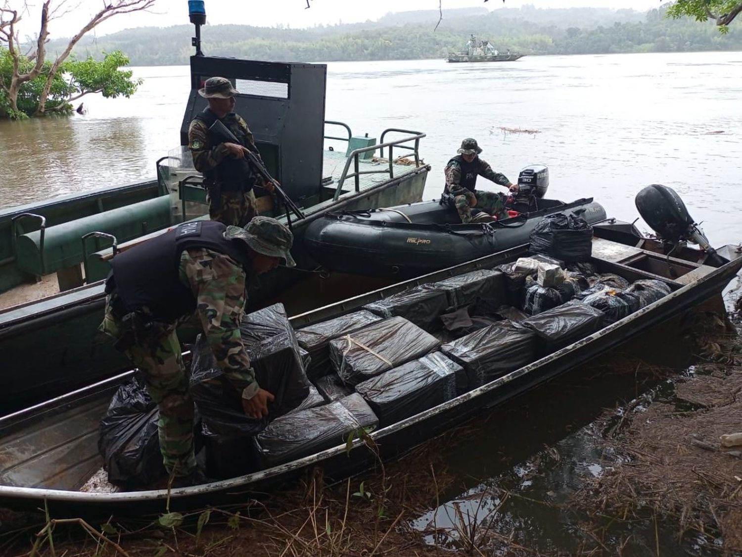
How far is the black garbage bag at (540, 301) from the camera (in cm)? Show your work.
Opposite edges: (524, 301), (563, 301)
Physical span ≈ 35.5 cm
Span in pixels = 563 - 524 = 39 px
Focal length ≈ 580 px
Distance = focal length * physical span / span in pixels = 580 * 35.5 / 39 = 527.9 cm
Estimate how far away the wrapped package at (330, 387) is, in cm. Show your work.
Opposite edges: (322, 376), (340, 399)
Physical span ≈ 21.0 cm
Span in pixels = sqrt((340 - 322)^2 + (399 - 376)^2) = 29 px
Distance = focal length * physical span / span in pixels = 580 * 21.0 / 29 = 420.0 cm
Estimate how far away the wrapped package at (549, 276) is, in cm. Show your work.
Opposite edges: (536, 275), (565, 275)
Physical span ≈ 26.3 cm
Span in pixels = 565 - 536 = 29 px
Distance = focal length * physical span / span in pixels = 580 * 26.3 / 29 = 526.0 cm
